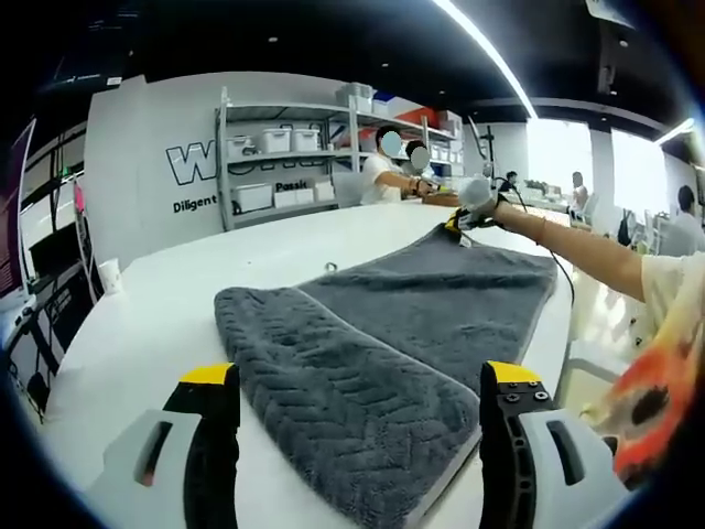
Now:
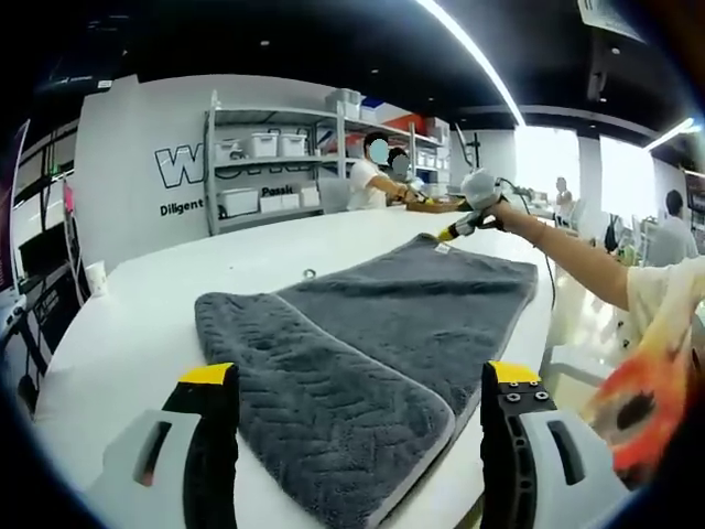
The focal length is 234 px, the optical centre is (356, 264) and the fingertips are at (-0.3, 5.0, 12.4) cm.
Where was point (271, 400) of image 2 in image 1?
[299, 398]
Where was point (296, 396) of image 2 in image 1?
[327, 393]
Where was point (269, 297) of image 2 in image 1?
[290, 291]
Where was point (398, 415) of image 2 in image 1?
[432, 410]
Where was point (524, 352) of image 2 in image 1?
[547, 346]
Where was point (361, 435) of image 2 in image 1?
[396, 432]
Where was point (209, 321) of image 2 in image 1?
[231, 316]
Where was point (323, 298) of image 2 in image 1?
[345, 292]
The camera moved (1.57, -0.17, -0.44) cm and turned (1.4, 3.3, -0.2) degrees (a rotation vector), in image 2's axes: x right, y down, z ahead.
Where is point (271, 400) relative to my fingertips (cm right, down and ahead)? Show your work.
In image 1: (299, 398)
Lens distortion: too large to triangulate
Depth by eye: about 16.3 cm
Right of the camera: about -7.2 cm
Down from the camera: about 11.5 cm
Offset = (right, down, depth) - fingertips = (-7.2, 11.5, 16.3) - (-0.3, 5.0, 12.4) = (-6.9, 6.5, 3.9) cm
Would the fingertips close on that exact spot? no
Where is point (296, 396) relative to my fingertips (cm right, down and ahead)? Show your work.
In image 1: (327, 393)
Lens distortion: too large to triangulate
Depth by eye: about 17.1 cm
Right of the camera: about -5.1 cm
Down from the camera: about 11.2 cm
Offset = (right, down, depth) - fingertips = (-5.1, 11.2, 17.1) - (-0.3, 5.0, 12.4) = (-4.8, 6.2, 4.7) cm
Would the fingertips close on that exact spot? no
